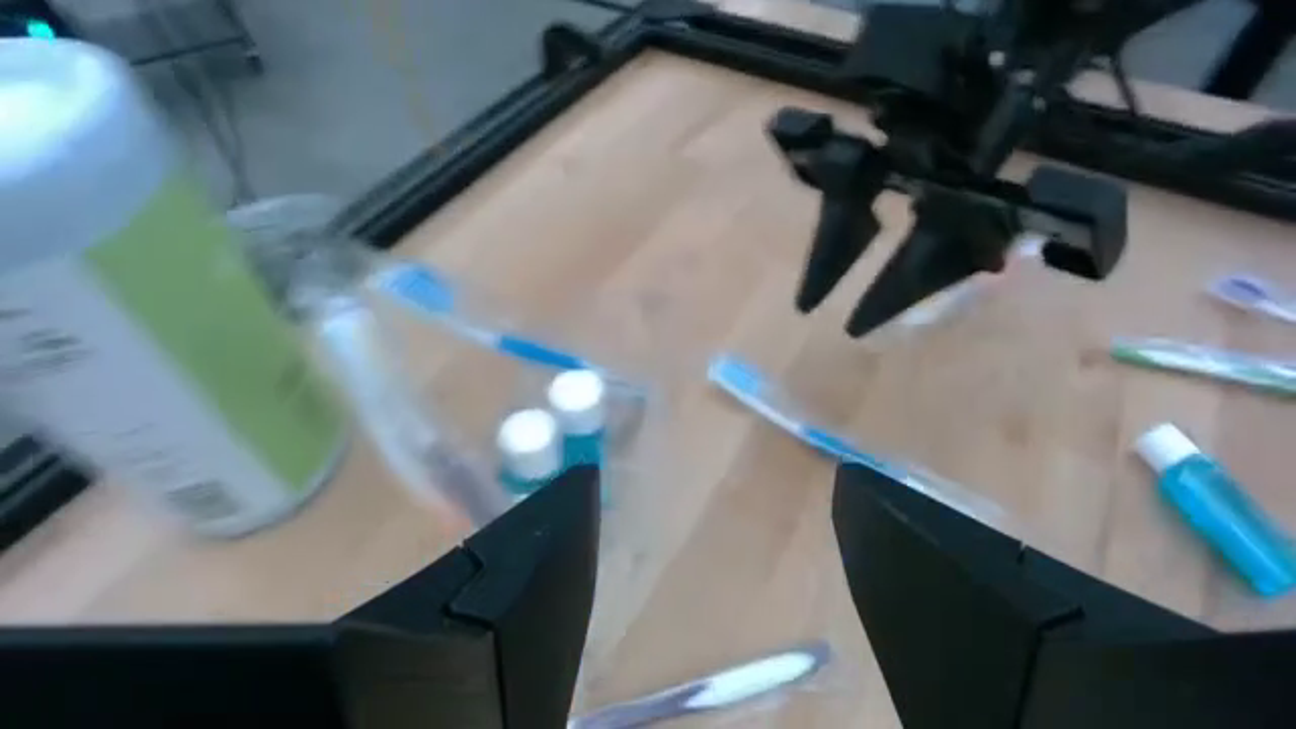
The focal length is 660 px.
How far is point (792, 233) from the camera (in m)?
0.49
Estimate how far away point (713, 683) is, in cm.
28.9
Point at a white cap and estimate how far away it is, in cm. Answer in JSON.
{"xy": [1163, 444], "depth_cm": 35.4}
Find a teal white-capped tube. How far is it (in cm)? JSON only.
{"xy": [1203, 493], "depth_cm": 33.3}
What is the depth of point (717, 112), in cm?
59.9
